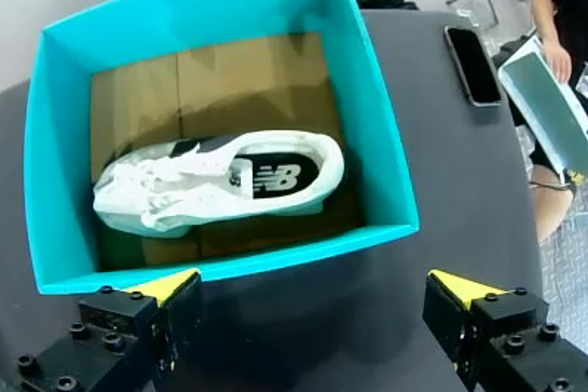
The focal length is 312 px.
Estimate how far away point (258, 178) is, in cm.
33.6
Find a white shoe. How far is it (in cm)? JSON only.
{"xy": [215, 181], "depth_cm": 27.7}
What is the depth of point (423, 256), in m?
0.396
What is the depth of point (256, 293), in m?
0.356
